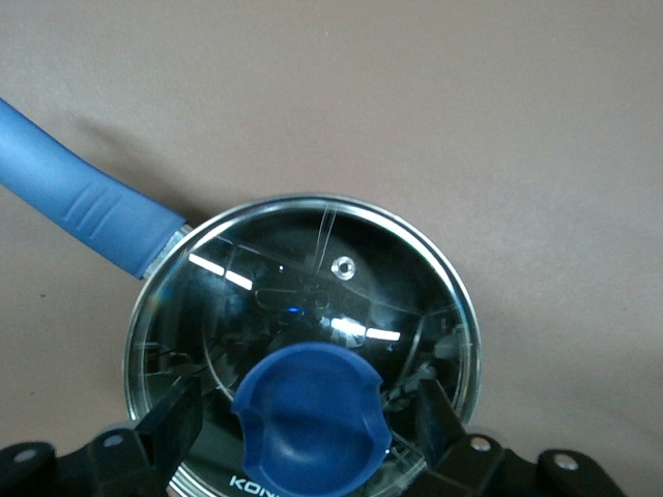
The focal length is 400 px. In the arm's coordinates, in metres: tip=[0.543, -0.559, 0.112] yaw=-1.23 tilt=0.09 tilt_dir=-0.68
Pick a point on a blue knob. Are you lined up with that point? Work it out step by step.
Blue knob: at (310, 419)
Spot straight below the gripper: (309, 404)
Gap right in the picture ≈ 0.000 m
Gap up in the picture ≈ -0.001 m
Picture right, in the arm's axes = (cos(yaw), sin(yaw)) = (cos(-1.23), sin(-1.23)) = (0.334, -0.942)
Picture up, in the arm's axes = (-sin(yaw), cos(yaw)) = (0.942, 0.334)
Move = gap right * picture right + gap up * picture up = 0.000 * (0.334, -0.942) + (-0.001) * (0.942, 0.334) = (-0.001, 0.000) m
Goal = tip + move = (0.543, -0.559) + (-0.001, 0.000) = (0.542, -0.559) m
Distance to move = sqrt((-0.001)^2 + 0.000^2) = 0.001 m
Lined up (within 0.02 m)? 0.001 < 0.02, so yes
